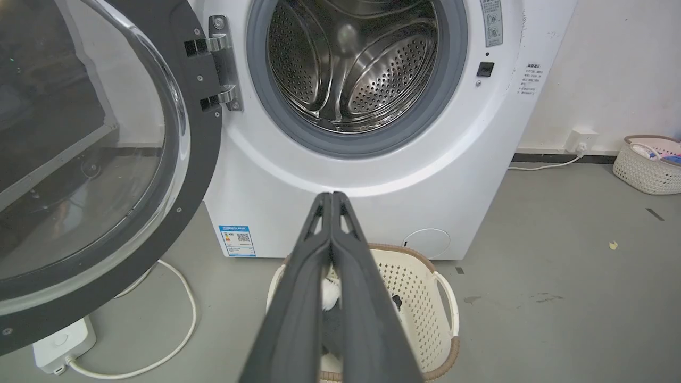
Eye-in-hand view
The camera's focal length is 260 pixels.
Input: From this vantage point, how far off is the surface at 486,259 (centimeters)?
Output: 69.5 cm.
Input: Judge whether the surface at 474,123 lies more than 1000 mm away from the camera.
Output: No.
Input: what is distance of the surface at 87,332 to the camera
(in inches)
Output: 19.7 in.
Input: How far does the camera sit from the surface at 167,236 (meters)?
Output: 0.379 m.
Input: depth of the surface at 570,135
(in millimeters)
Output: 1011 mm.
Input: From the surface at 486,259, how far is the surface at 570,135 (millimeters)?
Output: 751 mm.
